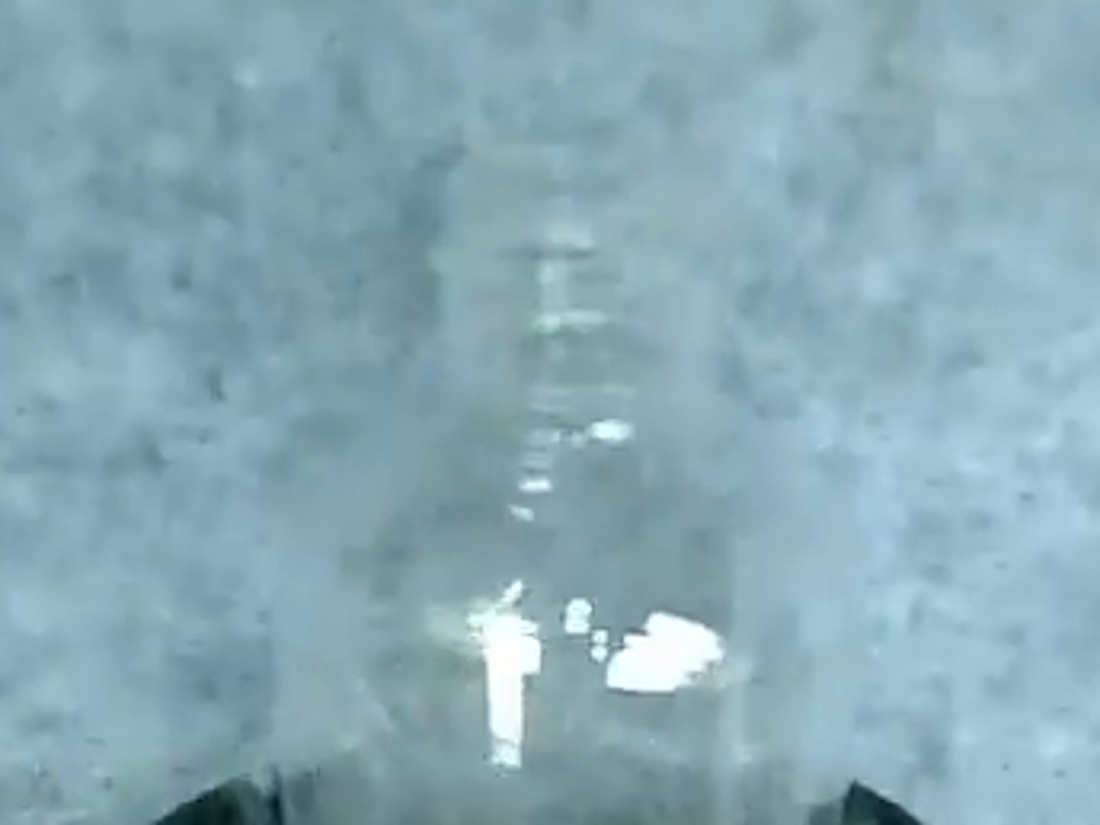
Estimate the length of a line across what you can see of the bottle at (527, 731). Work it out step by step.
Actual size ≈ 3.7 cm
Edge pixels: (360, 729), (795, 736)
Size in pixels = sqrt((795 - 360)^2 + (736 - 729)^2) = 435 px
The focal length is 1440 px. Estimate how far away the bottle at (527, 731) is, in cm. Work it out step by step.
Depth = focal length * actual size / size in pixels = 1440 * 3.7 / 435 = 12.2 cm
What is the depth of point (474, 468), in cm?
11.3
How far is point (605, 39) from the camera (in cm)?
10.3
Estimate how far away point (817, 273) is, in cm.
11.0
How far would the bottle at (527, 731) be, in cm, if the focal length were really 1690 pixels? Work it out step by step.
Depth = focal length * actual size / size in pixels = 1690 * 3.7 / 435 = 14.4 cm
